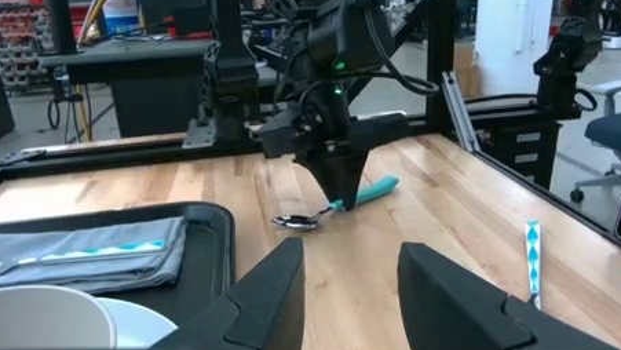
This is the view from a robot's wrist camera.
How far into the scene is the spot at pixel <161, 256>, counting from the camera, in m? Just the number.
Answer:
0.427
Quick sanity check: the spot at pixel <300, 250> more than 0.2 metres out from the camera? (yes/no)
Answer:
No.
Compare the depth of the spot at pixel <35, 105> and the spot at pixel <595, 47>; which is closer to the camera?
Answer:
spot at pixel <595, 47>
